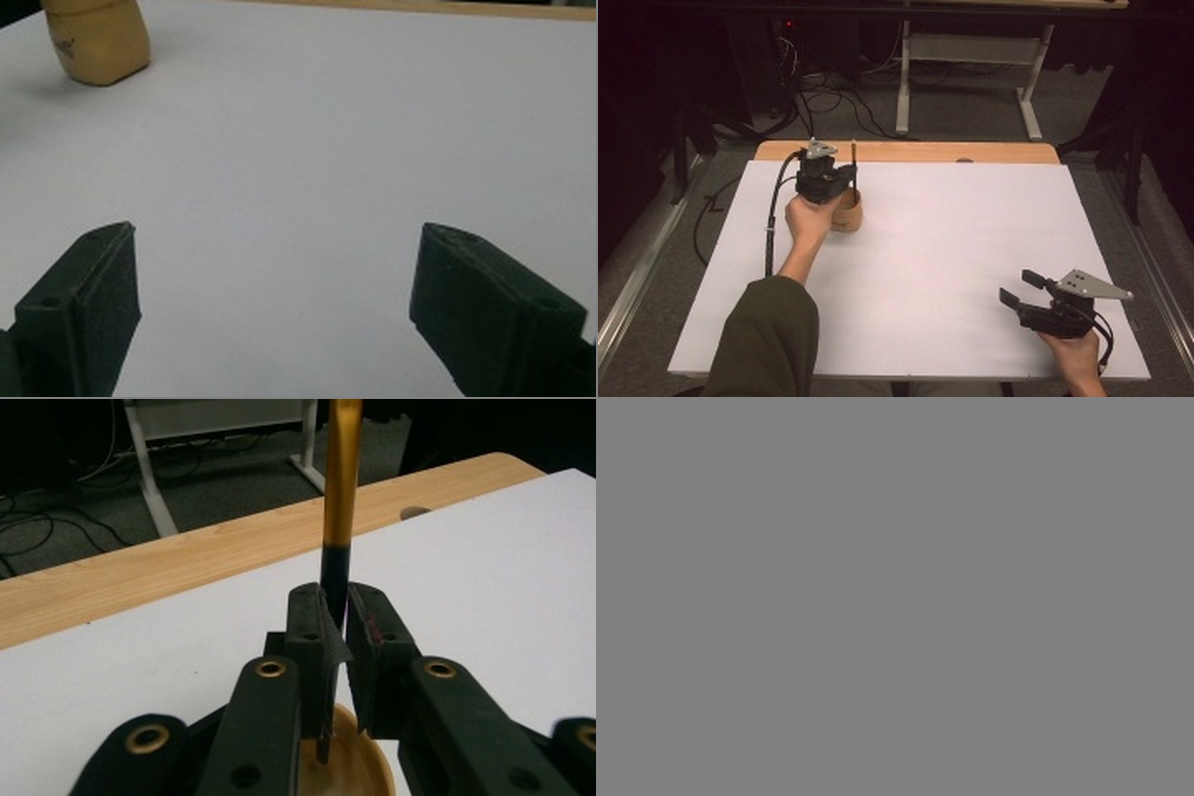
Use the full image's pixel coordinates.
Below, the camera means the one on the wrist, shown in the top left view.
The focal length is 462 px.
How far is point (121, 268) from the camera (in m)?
0.10
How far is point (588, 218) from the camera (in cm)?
18.9
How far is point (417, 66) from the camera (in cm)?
31.3
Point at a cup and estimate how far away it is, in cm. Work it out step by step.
Position in the image: (98, 37)
Endpoints: (54, 43), (142, 20)
Size in the image = √((142 - 54)² + (43 - 20)²) = 91 px
Actual size ≈ 7.2 cm
Distance = focal length · actual size / size in the image = 462 · 7.2 / 91 = 36.6 cm
